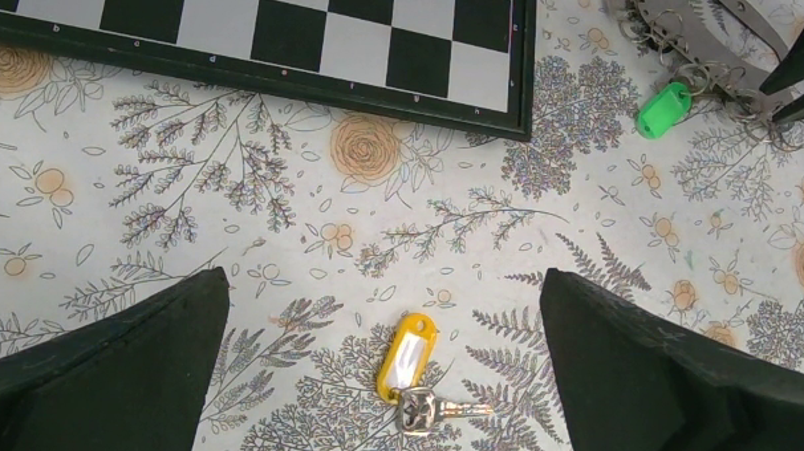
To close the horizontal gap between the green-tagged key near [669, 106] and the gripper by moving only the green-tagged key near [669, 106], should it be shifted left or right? left
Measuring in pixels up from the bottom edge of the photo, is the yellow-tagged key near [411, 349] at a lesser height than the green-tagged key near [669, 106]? yes
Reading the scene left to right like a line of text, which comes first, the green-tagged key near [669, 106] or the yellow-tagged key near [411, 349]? the yellow-tagged key
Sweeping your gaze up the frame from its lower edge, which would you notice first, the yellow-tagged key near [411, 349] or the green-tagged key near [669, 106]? the yellow-tagged key
